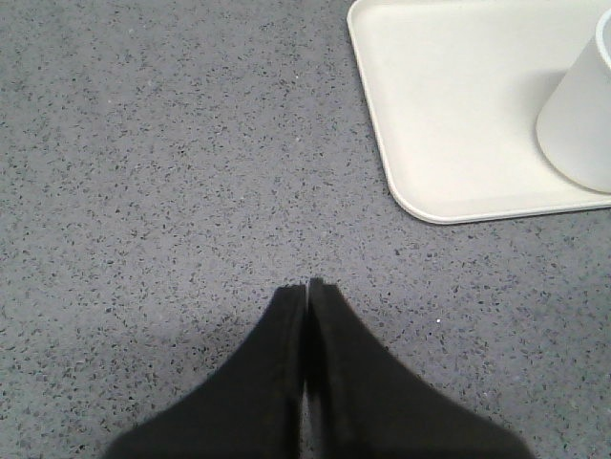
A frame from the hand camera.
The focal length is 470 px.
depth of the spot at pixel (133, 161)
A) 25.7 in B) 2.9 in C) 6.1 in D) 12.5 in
D)

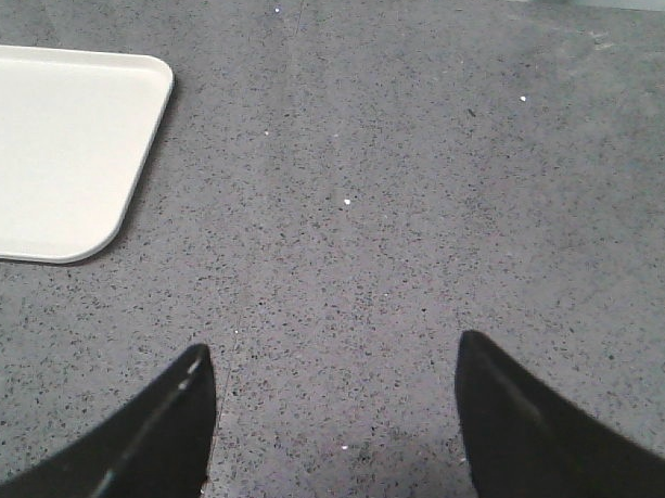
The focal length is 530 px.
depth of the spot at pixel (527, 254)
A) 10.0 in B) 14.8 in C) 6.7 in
B)

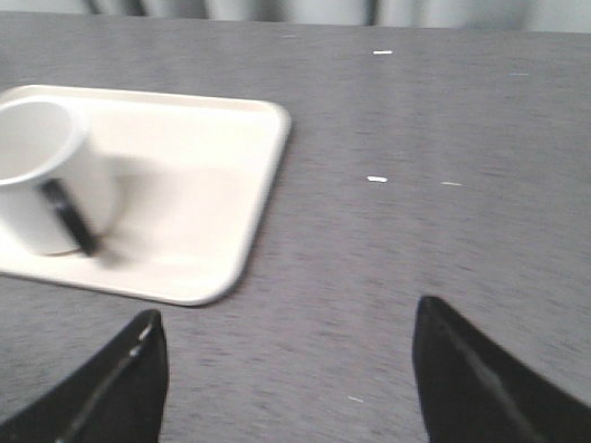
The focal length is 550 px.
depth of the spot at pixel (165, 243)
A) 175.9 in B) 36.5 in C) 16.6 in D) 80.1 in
C)

